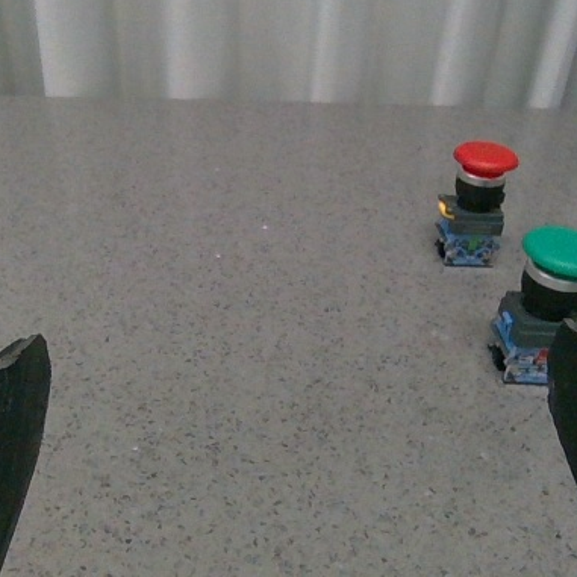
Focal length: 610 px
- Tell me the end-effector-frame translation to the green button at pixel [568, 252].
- right by 145 millimetres; down by 84 millimetres; forward by 154 millimetres
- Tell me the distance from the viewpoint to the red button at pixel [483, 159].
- about 361 millimetres
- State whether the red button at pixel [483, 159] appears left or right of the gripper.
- right
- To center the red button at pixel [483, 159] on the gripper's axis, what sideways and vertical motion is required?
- right by 140 millimetres; down by 81 millimetres
